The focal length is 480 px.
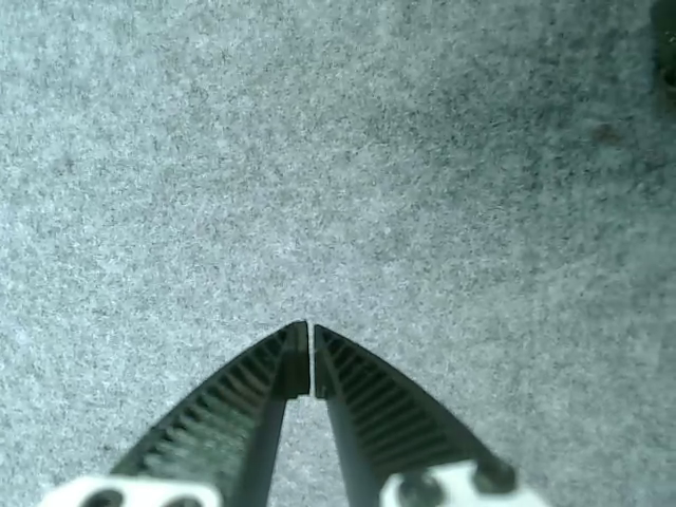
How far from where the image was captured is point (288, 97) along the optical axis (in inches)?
8.43

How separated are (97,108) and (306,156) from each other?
0.360 feet

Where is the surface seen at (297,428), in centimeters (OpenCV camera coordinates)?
(-1.9, 8.9, 24.5)

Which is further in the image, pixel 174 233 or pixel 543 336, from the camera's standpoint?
pixel 174 233

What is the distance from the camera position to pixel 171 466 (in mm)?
81

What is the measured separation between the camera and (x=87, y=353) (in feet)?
0.877

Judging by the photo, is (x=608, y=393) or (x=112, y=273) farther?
(x=112, y=273)

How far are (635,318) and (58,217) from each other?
0.281 metres

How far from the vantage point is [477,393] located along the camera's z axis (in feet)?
0.719

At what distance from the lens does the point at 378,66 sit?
20.2 centimetres

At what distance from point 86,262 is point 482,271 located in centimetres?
20.3

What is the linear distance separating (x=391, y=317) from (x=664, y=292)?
11.2 cm

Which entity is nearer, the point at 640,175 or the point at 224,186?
the point at 640,175

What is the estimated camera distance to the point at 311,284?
0.228 meters

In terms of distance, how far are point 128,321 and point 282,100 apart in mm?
143

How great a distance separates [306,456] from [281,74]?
0.188 meters

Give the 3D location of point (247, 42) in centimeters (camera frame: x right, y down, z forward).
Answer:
(-3.9, -9.4, 21.3)

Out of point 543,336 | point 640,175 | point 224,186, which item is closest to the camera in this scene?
point 640,175

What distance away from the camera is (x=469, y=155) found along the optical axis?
0.201 metres

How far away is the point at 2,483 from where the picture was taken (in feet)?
0.988

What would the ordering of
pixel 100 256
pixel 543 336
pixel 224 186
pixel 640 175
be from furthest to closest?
pixel 100 256 > pixel 224 186 > pixel 543 336 > pixel 640 175

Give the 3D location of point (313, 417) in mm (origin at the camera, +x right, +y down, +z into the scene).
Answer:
(-11, 82, 242)

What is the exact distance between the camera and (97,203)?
0.812 ft
